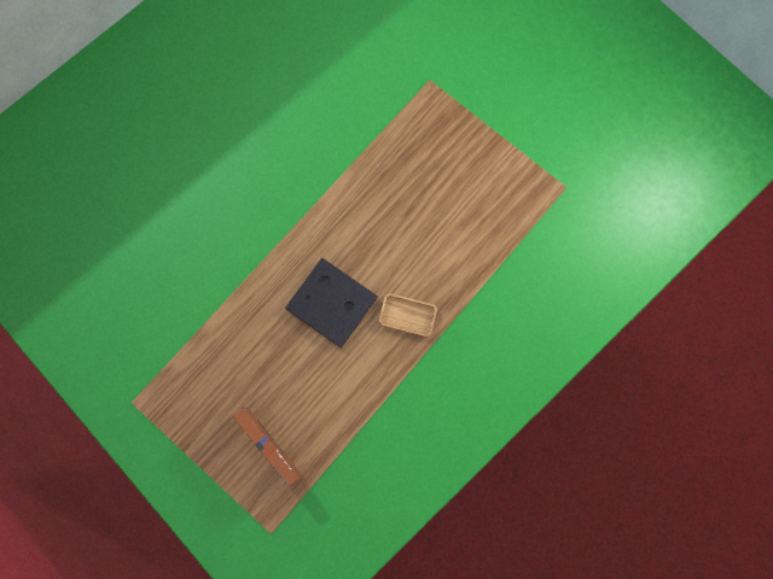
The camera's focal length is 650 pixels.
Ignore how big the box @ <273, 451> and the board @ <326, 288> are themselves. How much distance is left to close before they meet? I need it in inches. 5 inches
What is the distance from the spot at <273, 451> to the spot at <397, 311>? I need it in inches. 9 inches
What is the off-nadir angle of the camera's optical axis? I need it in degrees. 11°
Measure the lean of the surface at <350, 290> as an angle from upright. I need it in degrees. 90°
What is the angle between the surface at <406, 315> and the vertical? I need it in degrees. 90°
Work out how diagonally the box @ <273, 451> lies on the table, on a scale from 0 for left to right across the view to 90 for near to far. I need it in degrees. 49°
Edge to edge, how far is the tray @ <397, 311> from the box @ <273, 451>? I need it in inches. 8 inches
